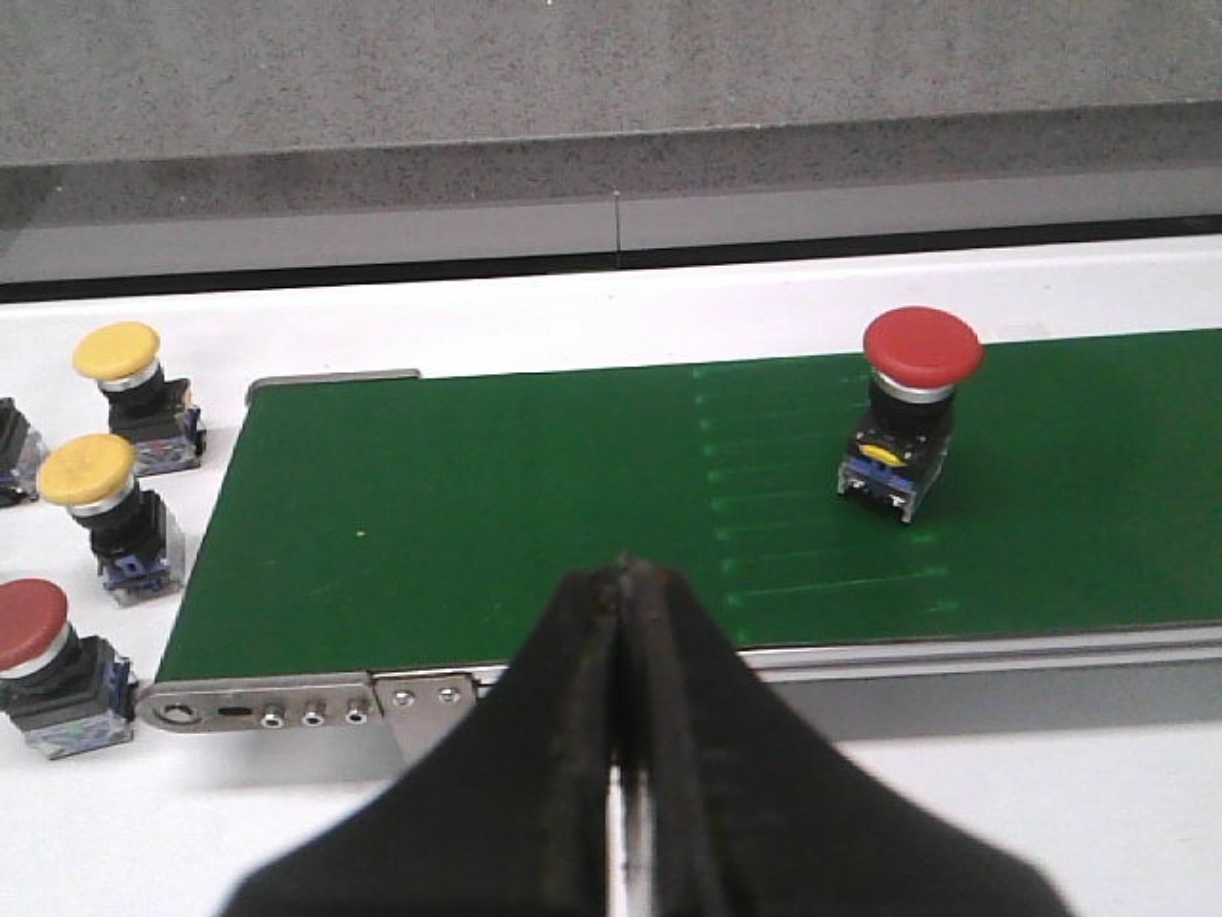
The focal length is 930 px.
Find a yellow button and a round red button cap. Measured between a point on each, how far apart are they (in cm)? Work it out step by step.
Yellow button: pixel (86, 469), depth ≈ 38.7 cm
Round red button cap: pixel (919, 344), depth ≈ 32.9 cm
Gap across the image ≈ 32.6 cm
Depth gap = 38.7 - 32.9 = 5.8 cm
Total distance = √(gap across the image² + depth gap²) = √(32.6² + 5.8²) = 33.1 cm
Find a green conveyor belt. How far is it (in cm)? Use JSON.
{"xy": [401, 520], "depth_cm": 37.0}
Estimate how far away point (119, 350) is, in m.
0.439
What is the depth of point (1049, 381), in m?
0.407
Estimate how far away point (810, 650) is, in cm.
32.3
